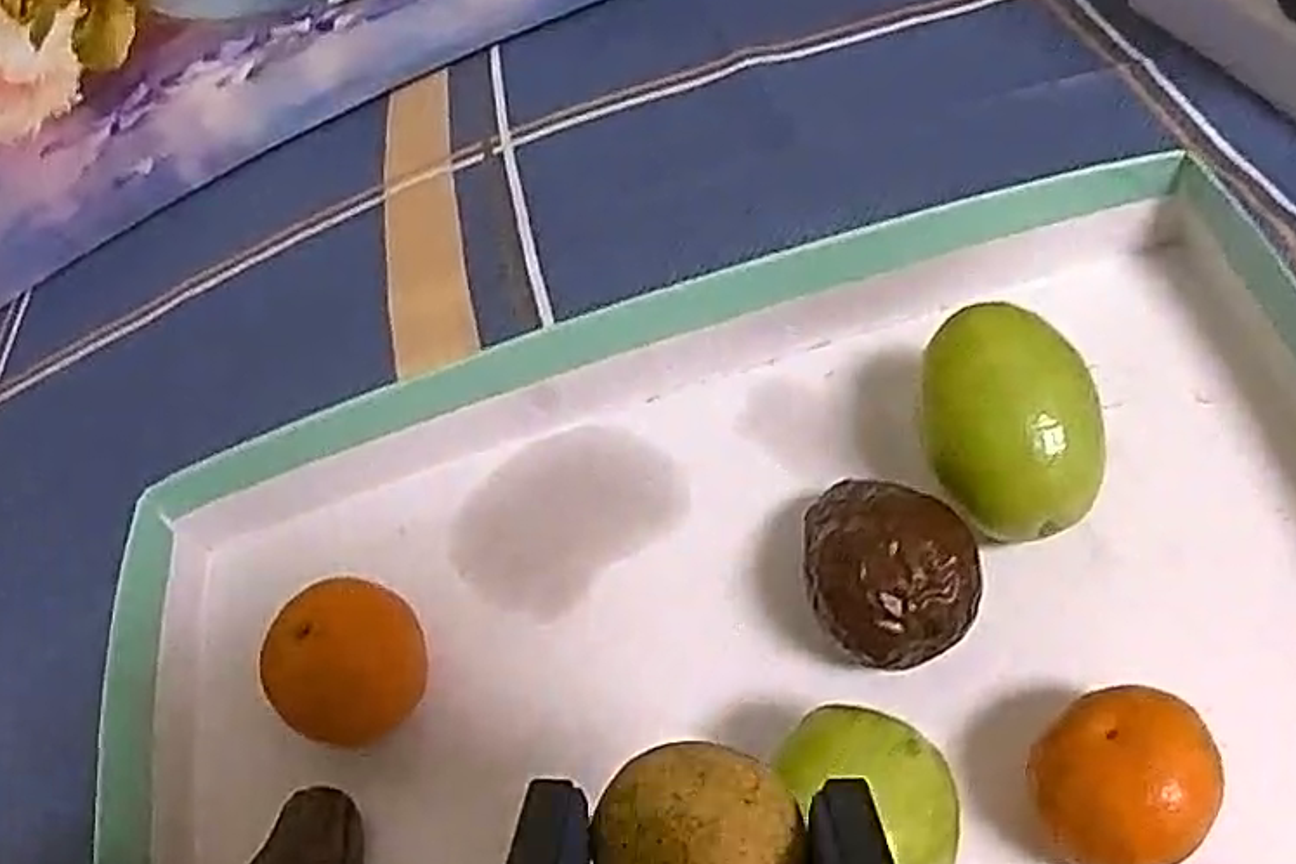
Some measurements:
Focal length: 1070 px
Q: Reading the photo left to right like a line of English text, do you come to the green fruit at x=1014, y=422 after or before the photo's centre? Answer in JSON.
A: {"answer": "after"}
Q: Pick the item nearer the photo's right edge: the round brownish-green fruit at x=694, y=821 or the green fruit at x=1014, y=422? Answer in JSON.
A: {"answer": "the green fruit"}
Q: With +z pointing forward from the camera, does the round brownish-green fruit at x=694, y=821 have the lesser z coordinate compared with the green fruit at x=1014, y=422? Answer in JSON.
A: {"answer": "yes"}
